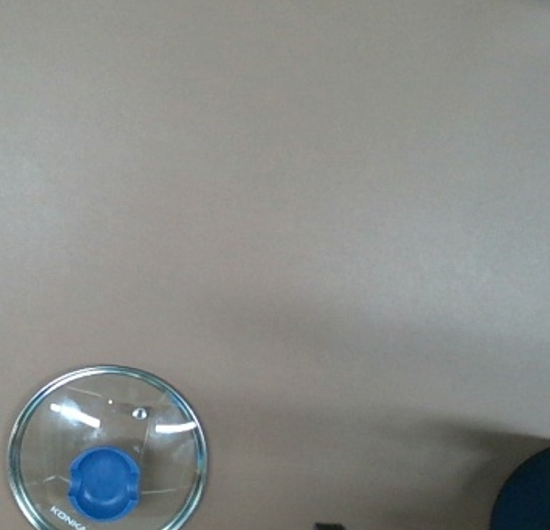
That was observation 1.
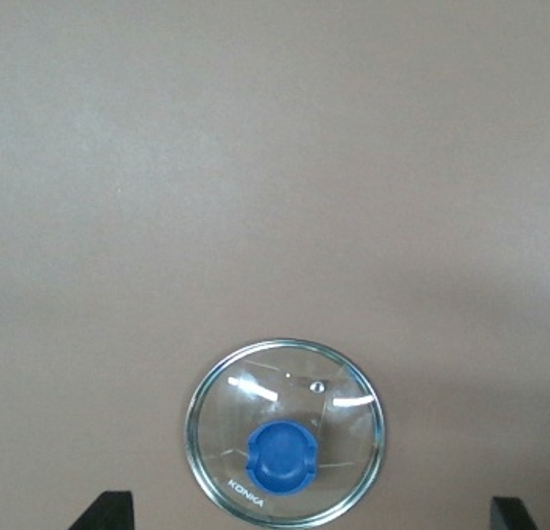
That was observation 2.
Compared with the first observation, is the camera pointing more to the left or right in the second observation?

Left.

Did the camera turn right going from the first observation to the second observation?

No.

